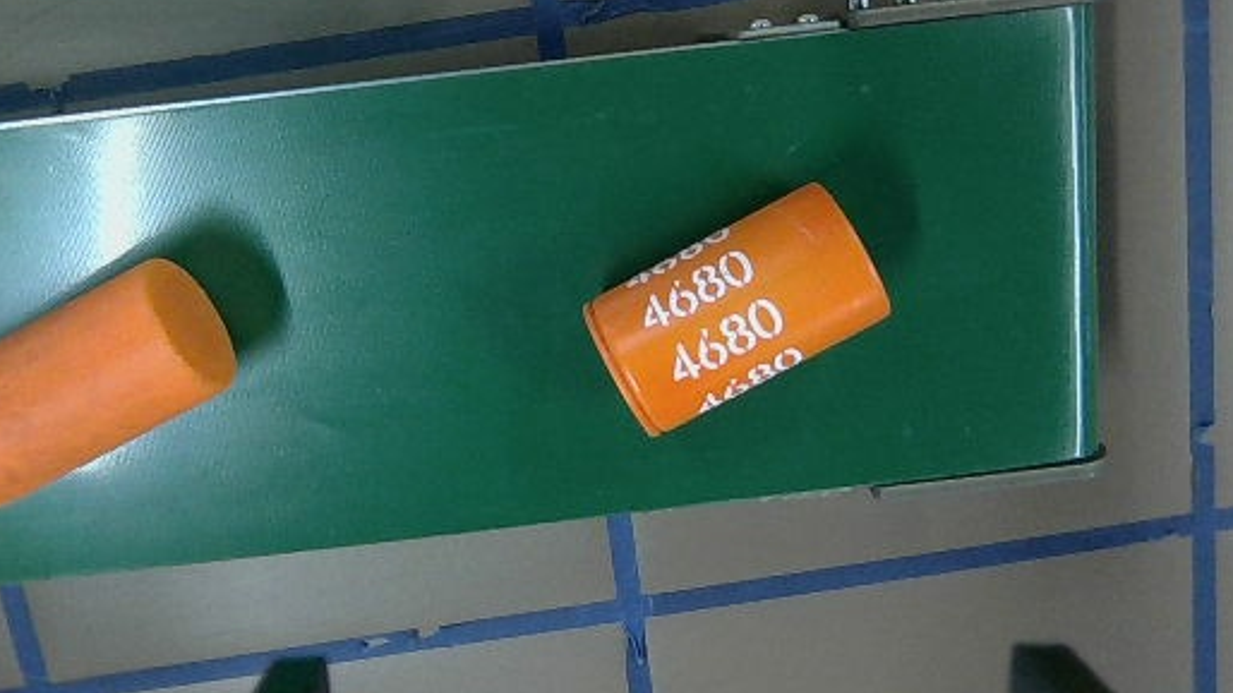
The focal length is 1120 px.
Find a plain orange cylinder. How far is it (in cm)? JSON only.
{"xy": [135, 351], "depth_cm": 33.1}
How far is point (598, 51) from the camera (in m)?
0.406
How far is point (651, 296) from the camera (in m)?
0.333
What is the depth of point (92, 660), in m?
0.457
